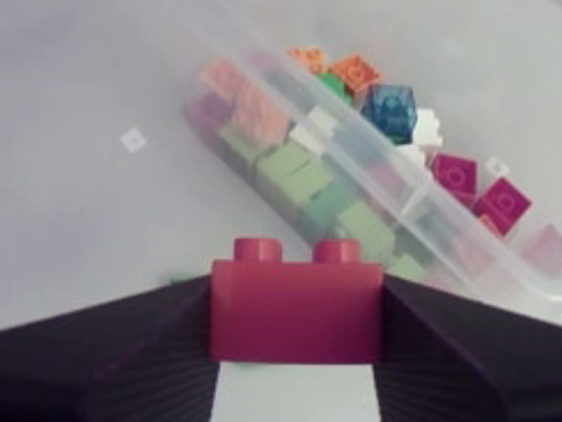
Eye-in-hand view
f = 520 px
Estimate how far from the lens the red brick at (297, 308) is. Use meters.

0.099 meters

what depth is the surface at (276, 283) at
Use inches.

3.9 inches

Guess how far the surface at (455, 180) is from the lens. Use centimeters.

35.4 centimeters

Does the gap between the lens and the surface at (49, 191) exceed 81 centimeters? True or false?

false

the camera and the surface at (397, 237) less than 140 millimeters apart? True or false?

false

